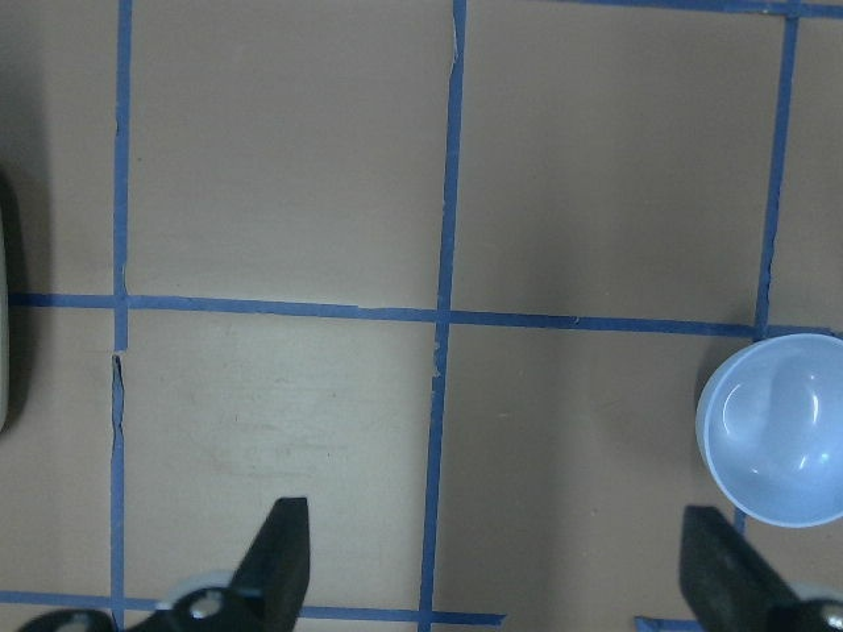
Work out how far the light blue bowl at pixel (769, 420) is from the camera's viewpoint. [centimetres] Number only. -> 46.3
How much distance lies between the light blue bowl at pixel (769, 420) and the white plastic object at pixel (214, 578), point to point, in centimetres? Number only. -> 44.9
